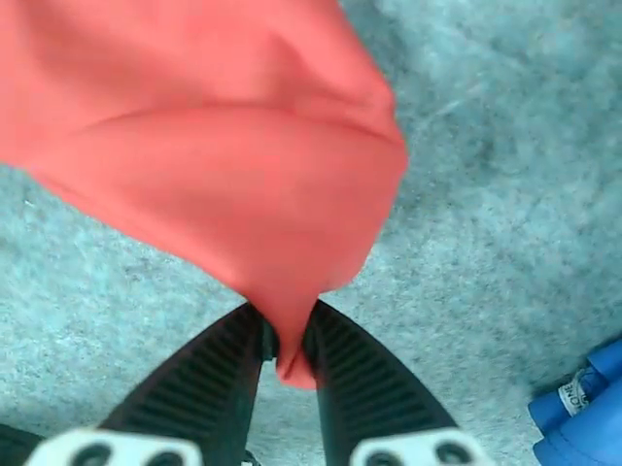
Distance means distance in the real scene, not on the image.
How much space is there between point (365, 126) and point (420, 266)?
0.07 m

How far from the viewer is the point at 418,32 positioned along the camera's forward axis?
0.14 metres

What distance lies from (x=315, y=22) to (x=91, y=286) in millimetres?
151

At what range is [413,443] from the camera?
2.94 inches

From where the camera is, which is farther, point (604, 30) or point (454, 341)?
point (454, 341)

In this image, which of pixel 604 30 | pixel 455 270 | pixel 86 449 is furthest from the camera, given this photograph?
pixel 455 270

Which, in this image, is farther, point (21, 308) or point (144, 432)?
point (21, 308)

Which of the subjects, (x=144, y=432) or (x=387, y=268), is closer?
(x=144, y=432)

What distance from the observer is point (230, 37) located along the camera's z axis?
0.13 meters

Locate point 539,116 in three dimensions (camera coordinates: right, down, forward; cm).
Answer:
(8.0, -3.9, 15.2)

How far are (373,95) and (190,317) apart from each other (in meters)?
0.13

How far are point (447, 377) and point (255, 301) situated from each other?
5.35 inches

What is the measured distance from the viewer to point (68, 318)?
8.38 inches

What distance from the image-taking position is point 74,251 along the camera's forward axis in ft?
0.63

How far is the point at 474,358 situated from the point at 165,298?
149 millimetres

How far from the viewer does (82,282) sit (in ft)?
0.66

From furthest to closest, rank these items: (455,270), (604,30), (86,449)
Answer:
(455,270) > (604,30) > (86,449)

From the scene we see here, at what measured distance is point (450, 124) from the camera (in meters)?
0.16

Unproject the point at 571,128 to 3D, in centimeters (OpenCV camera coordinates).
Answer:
(9.2, -3.5, 15.4)

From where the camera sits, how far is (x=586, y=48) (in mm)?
141

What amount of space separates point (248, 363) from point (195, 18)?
10.0cm

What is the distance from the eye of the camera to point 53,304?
209 mm

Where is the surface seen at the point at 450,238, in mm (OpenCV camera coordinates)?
(58, 4, 179)
